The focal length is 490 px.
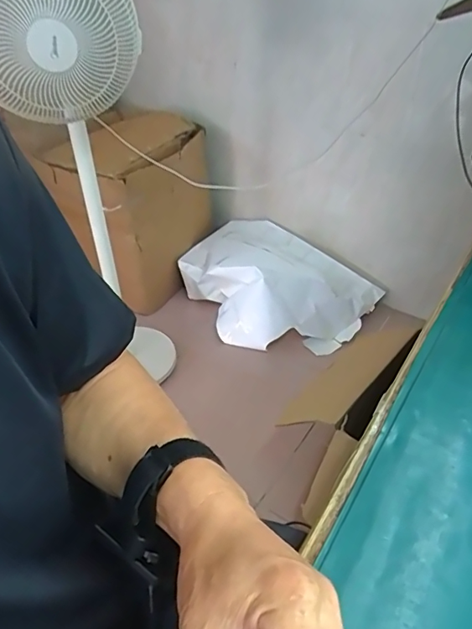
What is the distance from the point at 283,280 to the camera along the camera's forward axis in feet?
5.168

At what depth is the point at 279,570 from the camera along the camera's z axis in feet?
0.752

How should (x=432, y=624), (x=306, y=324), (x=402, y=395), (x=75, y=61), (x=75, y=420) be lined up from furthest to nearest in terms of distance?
(x=306, y=324) → (x=75, y=61) → (x=402, y=395) → (x=75, y=420) → (x=432, y=624)

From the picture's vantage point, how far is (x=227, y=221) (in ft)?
6.256

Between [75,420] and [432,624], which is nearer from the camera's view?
[432,624]

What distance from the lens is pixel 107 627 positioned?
319 mm

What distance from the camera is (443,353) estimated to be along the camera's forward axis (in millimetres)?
463

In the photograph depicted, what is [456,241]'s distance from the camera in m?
1.428

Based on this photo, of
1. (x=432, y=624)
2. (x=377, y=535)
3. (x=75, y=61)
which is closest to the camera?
(x=432, y=624)

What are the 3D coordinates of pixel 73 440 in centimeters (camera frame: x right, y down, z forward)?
(-11.9, 9.3, 35.8)

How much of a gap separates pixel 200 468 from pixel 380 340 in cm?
115.0

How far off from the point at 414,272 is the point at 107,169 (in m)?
1.031

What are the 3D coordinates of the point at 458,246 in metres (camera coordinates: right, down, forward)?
(0.662, -0.200, 1.440)

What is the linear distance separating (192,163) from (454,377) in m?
1.424

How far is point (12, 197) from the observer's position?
0.251m

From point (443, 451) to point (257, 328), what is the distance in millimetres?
1195

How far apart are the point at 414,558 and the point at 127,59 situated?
874mm

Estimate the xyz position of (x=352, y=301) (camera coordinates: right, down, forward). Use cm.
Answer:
(39.2, -4.3, 162.6)

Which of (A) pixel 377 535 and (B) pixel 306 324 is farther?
(B) pixel 306 324

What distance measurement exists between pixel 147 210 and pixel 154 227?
0.201 feet

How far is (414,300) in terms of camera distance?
1.705 meters

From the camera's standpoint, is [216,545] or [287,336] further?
[287,336]

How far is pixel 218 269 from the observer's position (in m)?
1.597
